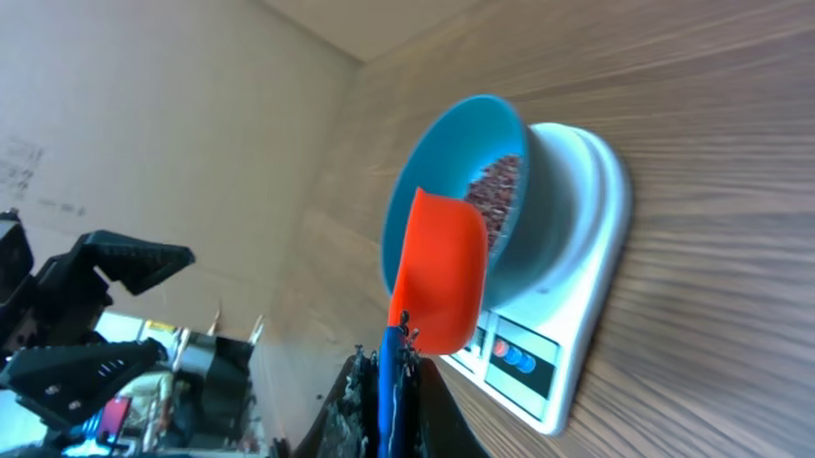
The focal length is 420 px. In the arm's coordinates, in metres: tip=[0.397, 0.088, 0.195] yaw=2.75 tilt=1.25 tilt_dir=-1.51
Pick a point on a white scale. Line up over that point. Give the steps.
White scale: at (522, 356)
Going straight down, the gripper lands at: (753, 445)
Gap right in the picture ≈ -0.114 m
Gap up in the picture ≈ 0.067 m
Picture right, in the arm's axes = (cos(yaw), sin(yaw)) = (cos(2.75), sin(2.75)) = (-0.924, 0.382)
Picture up, in the arm's axes = (-sin(yaw), cos(yaw)) = (-0.382, -0.924)
Move = gap right · picture right + gap up · picture up = -0.114 · (-0.924, 0.382) + 0.067 · (-0.382, -0.924) = (0.080, -0.105) m
New position = tip + move = (0.397, 0.088) + (0.080, -0.105) = (0.477, -0.017) m
Distance to move = √(0.080² + (-0.105)²) = 0.132 m
Lined up already (within 0.02 m)? 0.132 ≥ 0.02, so no
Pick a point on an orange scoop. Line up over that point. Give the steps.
Orange scoop: at (442, 265)
Going straight down, the gripper lands at: (753, 445)
Gap right in the picture ≈ -0.014 m
Gap up in the picture ≈ 0.045 m
Picture right, in the arm's axes = (cos(yaw), sin(yaw)) = (cos(2.75), sin(2.75)) = (-0.924, 0.382)
Picture up, in the arm's axes = (-sin(yaw), cos(yaw)) = (-0.382, -0.924)
Move = gap right · picture right + gap up · picture up = -0.014 · (-0.924, 0.382) + 0.045 · (-0.382, -0.924) = (-0.004, -0.047) m
New position = tip + move = (0.397, 0.088) + (-0.004, -0.047) = (0.393, 0.041) m
Distance to move = √((-0.004)² + (-0.047)²) = 0.047 m
Lined up already (within 0.02 m)? 0.047 ≥ 0.02, so no
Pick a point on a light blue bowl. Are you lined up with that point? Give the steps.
Light blue bowl: at (479, 132)
Going straight down, the gripper lands at: (753, 445)
Gap right in the picture ≈ -0.079 m
Gap up in the picture ≈ 0.234 m
Picture right, in the arm's axes = (cos(yaw), sin(yaw)) = (cos(2.75), sin(2.75)) = (-0.924, 0.382)
Picture up, in the arm's axes = (-sin(yaw), cos(yaw)) = (-0.382, -0.924)
Move = gap right · picture right + gap up · picture up = -0.079 · (-0.924, 0.382) + 0.234 · (-0.382, -0.924) = (-0.016, -0.246) m
New position = tip + move = (0.397, 0.088) + (-0.016, -0.246) = (0.381, -0.158) m
Distance to move = √((-0.016)² + (-0.246)²) = 0.247 m
Lined up (within 0.02 m)? 0.247 ≥ 0.02, so no
